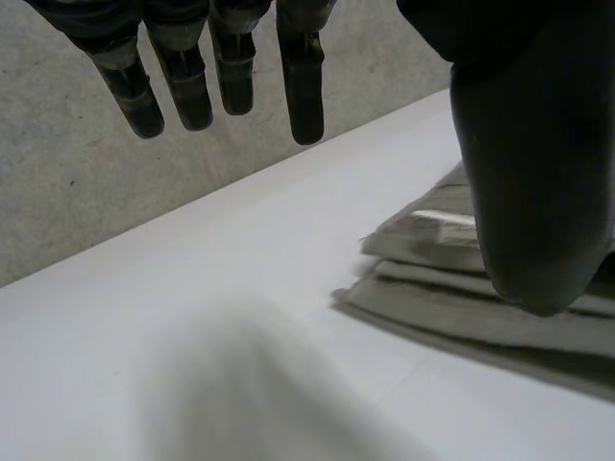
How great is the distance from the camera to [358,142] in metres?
0.70

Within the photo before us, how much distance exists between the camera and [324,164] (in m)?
0.63

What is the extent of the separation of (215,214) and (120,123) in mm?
209

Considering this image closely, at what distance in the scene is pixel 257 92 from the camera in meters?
0.68

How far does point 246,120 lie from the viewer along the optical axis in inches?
26.97

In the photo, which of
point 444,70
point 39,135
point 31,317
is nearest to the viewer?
point 31,317

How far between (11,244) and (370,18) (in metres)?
0.77

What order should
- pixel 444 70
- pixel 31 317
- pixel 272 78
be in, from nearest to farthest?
pixel 31 317 → pixel 272 78 → pixel 444 70

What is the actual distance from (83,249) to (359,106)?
23.62 inches

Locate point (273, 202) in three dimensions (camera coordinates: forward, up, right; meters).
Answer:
(0.532, 0.044, -0.049)

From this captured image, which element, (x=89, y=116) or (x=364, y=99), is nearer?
(x=89, y=116)

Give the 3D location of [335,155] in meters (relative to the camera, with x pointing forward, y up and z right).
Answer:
(0.663, 0.138, 0.048)

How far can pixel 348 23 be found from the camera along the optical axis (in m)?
0.76

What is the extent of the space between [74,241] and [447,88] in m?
0.89

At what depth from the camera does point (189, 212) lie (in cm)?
59.8

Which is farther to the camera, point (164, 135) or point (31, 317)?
point (164, 135)

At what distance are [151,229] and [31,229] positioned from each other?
0.539 feet

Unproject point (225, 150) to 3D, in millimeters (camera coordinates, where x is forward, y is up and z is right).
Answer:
(676, 150, -149)

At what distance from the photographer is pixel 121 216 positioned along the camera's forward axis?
60.5 cm

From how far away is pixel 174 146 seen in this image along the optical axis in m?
0.63

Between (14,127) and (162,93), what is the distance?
20.5cm

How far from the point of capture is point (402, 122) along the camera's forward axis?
752 millimetres

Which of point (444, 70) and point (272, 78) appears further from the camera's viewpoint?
point (444, 70)
